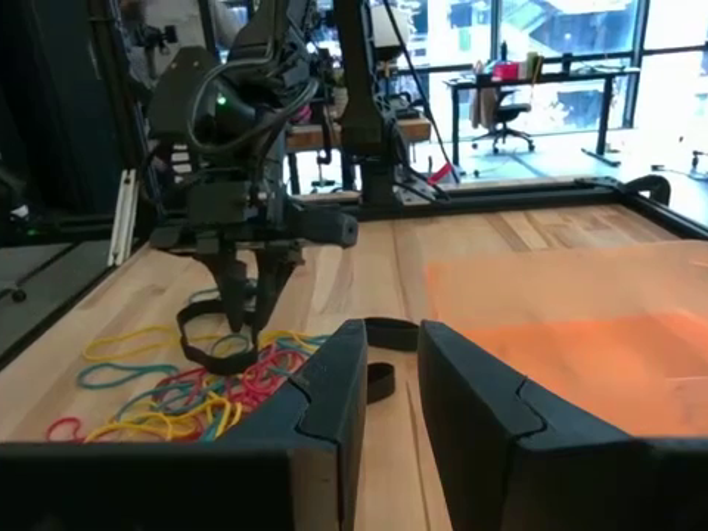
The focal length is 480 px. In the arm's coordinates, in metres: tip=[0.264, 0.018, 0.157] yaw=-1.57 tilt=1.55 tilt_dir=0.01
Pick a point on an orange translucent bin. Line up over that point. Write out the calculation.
Orange translucent bin: at (660, 331)
Going straight down, the gripper lands: below the picture
Offset right in the picture ~ 0.229 m
Offset up in the picture ~ 0.264 m
Picture right, in the arm's axes = (cos(yaw), sin(yaw)) = (cos(-1.57), sin(-1.57)) = (0.001, -1.000)
Picture up, in the arm's axes = (-sin(yaw), cos(yaw)) = (1.000, 0.001)
Move = offset right * picture right + offset up * picture up = 0.229 * (0.001, -1.000) + 0.264 * (1.000, 0.001) = (0.264, -0.229) m
New position = tip + move = (0.264, 0.018) + (0.264, -0.229) = (0.528, -0.211) m
Distance to move = sqrt(0.264**2 + (-0.229)**2) = 0.349 m
Lined up before the move (within 0.02 m)? 0.349 >= 0.02, so no
